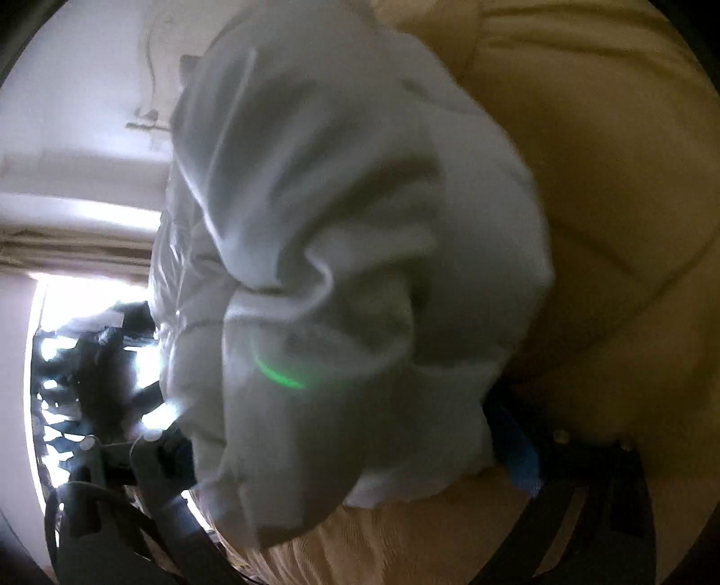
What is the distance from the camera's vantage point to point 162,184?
1.719m

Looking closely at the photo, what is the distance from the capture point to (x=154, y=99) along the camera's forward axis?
1085 millimetres

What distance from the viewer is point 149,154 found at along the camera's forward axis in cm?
145.5

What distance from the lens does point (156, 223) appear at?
1.794 meters

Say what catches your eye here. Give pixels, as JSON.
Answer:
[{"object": "garment", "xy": [360, 202]}, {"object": "bright window", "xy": [90, 292]}, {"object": "bedspread", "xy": [608, 181]}]
